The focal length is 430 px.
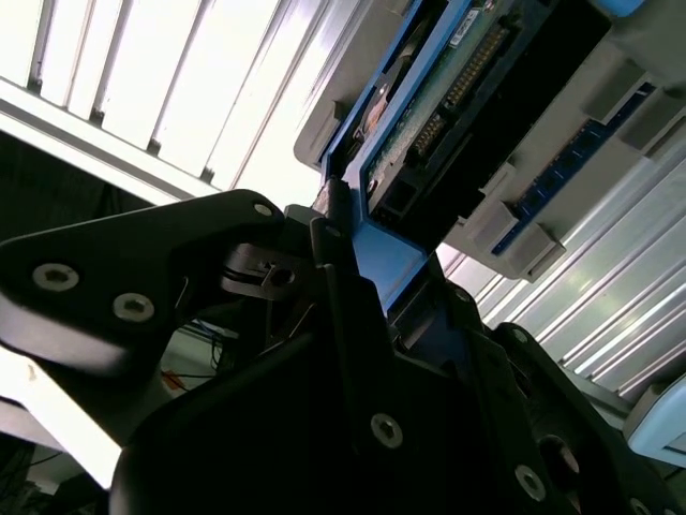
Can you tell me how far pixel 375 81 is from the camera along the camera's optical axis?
0.214 m

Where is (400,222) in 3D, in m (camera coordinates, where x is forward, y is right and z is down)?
(0.127, 0.018, -0.010)

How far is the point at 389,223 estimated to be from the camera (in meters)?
0.128

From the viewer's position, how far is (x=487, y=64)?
0.348 feet

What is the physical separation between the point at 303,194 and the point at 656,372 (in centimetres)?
37.8

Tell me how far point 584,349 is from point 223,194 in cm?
39.4

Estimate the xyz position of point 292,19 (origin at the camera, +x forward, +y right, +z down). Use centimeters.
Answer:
(25.1, -3.0, -14.0)

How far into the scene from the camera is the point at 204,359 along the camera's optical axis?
1.327 meters

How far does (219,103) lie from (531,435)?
0.872ft

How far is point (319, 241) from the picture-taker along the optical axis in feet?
0.349

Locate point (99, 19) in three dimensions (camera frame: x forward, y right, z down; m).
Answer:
(0.251, -0.145, -0.141)

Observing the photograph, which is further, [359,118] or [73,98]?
[73,98]

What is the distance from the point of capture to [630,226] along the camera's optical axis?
32.1 cm

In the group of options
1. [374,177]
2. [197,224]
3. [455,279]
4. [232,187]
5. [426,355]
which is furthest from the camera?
[455,279]

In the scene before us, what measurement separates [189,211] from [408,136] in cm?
6.6

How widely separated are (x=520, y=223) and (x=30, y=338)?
282 mm

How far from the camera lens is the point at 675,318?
1.211 ft

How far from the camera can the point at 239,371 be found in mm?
71

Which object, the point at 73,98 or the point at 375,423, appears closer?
the point at 375,423

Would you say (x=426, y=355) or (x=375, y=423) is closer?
(x=375, y=423)

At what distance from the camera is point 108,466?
0.205 feet

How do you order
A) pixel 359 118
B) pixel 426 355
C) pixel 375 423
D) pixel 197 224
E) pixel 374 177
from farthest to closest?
1. pixel 359 118
2. pixel 374 177
3. pixel 426 355
4. pixel 197 224
5. pixel 375 423

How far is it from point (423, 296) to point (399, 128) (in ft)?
0.181
